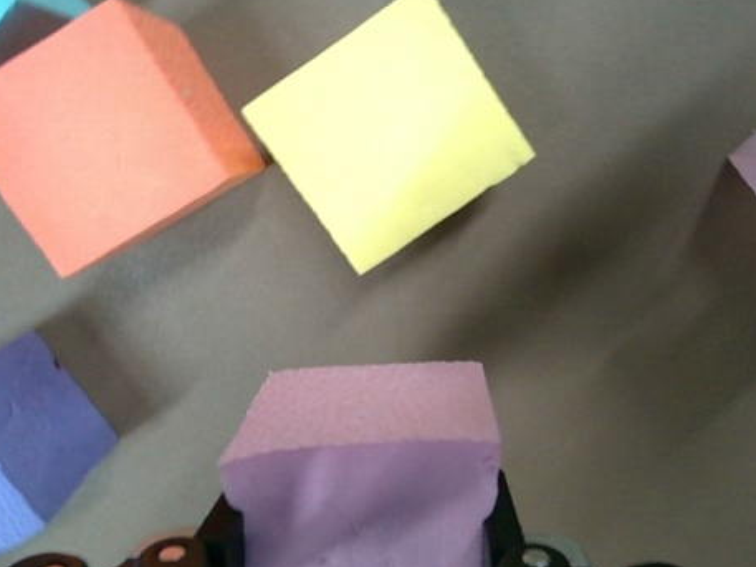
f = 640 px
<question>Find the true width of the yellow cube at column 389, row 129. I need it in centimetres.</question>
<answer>Around 6.2 centimetres</answer>
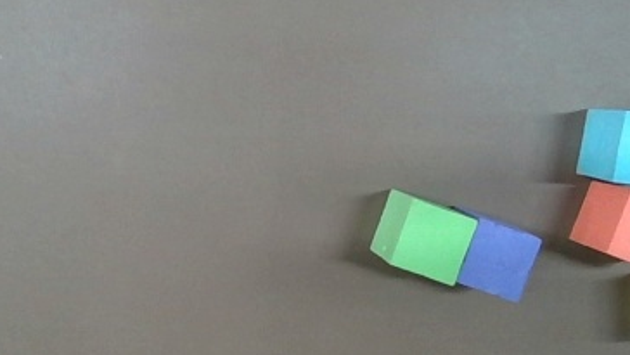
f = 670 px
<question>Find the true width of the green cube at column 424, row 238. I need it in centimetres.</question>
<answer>Around 7.6 centimetres</answer>
